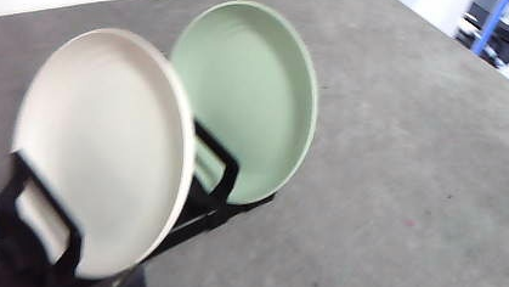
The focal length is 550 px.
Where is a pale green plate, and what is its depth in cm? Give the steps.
Location: (242, 61)
Edge pixels: (218, 5), (289, 177)
Size in the image = √((289 - 218)² + (177 - 5)²) = 186 px
Real size ≈ 19.3 cm
Depth = focal length · real size / size in the image = 550 · 19.3 / 186 = 57.1 cm
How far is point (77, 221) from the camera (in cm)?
44.2
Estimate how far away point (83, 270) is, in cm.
46.5
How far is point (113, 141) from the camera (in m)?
0.489
